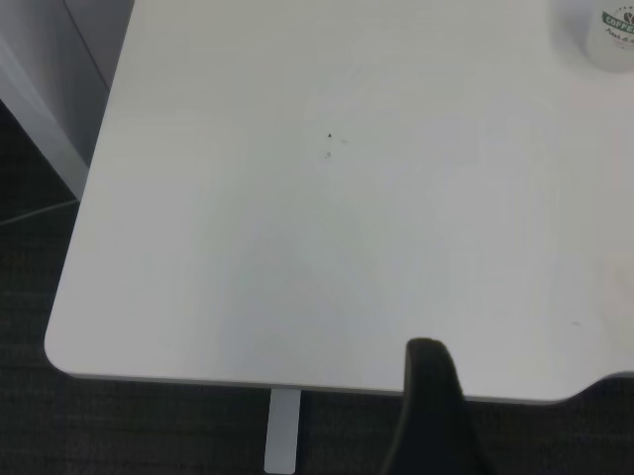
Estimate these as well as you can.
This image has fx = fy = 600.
<question>Let me know the depth of point <87, 424>. Use millimetres. No need to be exact. Format: JSON</question>
<answer>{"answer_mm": 1408}</answer>
<question>Of point <83, 56> and point <111, 270>, which sits deeper in the scene? Format: JSON</question>
<answer>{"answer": "point <83, 56>"}</answer>
<question>What distance separates point <462, 180> from point <83, 56> (millimetres)? No need to be exact. Format: JSON</question>
<answer>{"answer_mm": 461}</answer>
<question>which one closer to camera, point <537, 73> or point <175, 313>? Format: JSON</question>
<answer>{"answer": "point <175, 313>"}</answer>
